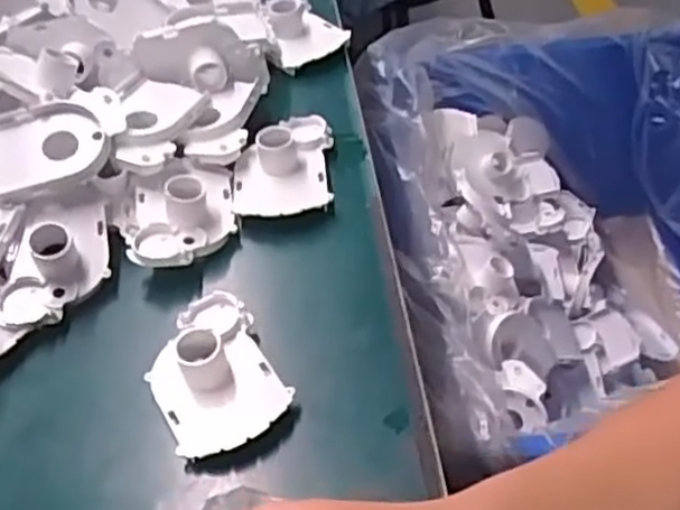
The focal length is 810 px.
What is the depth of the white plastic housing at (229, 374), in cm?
47.2
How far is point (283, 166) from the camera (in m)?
0.563
